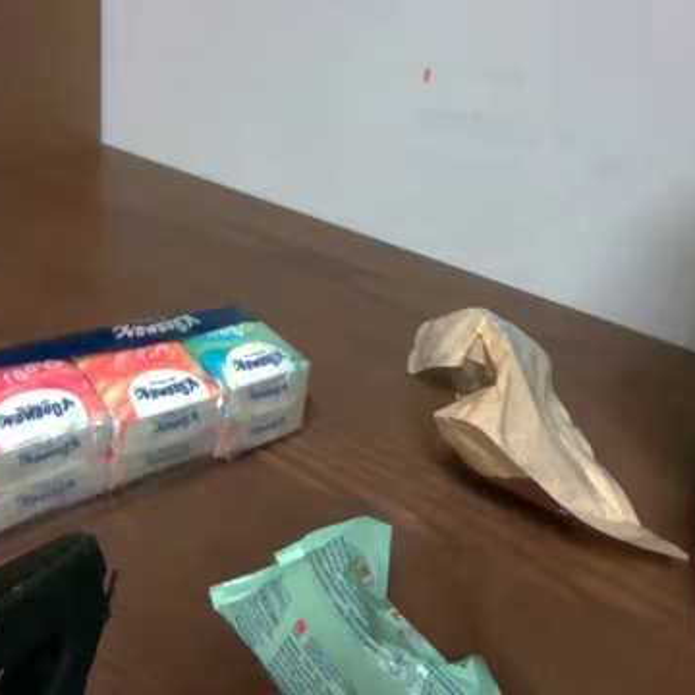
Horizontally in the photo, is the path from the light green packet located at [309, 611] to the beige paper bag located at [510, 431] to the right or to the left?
right
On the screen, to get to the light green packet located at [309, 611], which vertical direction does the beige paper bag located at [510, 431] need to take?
down
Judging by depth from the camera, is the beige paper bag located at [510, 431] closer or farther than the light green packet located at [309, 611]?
farther
